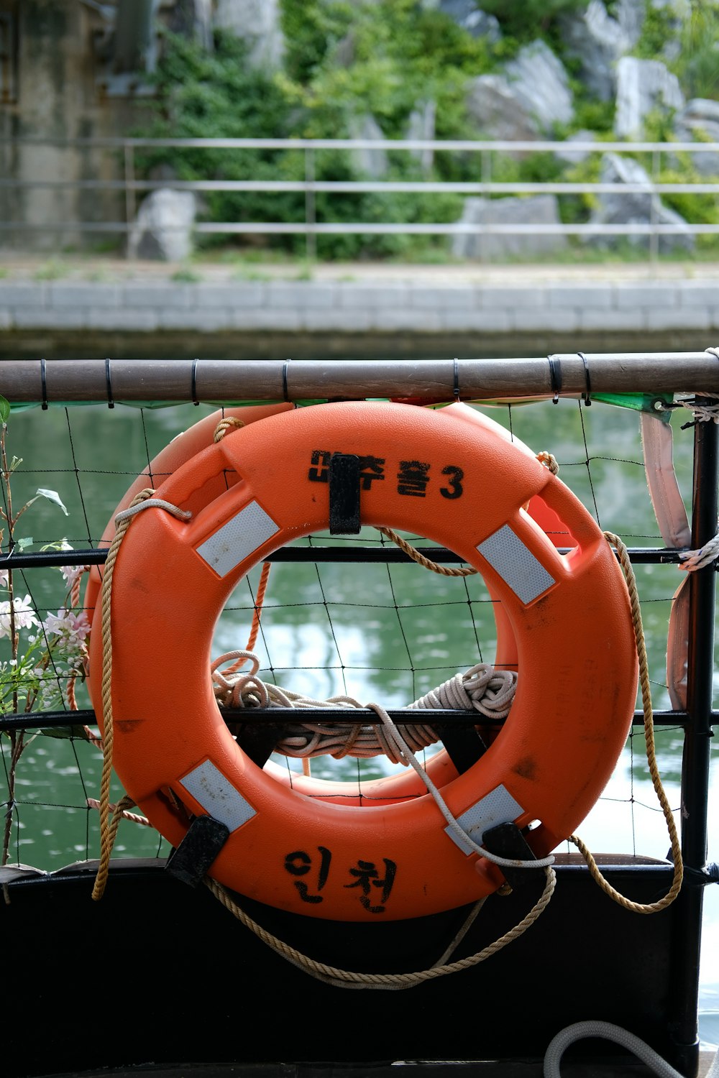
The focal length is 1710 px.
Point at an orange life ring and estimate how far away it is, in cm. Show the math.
Location: (400, 497)
Edges: (94, 691), (628, 622)
Apparent size = sqrt((628 - 94)**2 + (691 - 622)**2) = 538 px
Actual size ~ 73.7 cm
Depth = focal length * actual size / apparent size = 1710 * 73.7 / 538 = 234.3 cm
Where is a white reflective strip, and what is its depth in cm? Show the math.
Location: (515, 564)
Edges: (490, 535), (541, 594)
Apparent size = sqrt((541 - 490)**2 + (594 - 535)**2) = 78 px
Actual size ~ 10.6 cm
Depth = focal length * actual size / apparent size = 1710 * 10.6 / 78 = 232.4 cm
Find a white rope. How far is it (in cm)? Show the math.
Location: (355, 734)
Edges: (217, 700), (507, 711)
Apparent size = sqrt((507 - 217)**2 + (711 - 700)**2) = 290 px
Actual size ~ 42.2 cm
Depth = focal length * actual size / apparent size = 1710 * 42.2 / 290 = 248.8 cm
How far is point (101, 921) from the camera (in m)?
2.504
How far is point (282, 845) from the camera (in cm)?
236.5
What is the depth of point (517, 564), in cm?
231.2
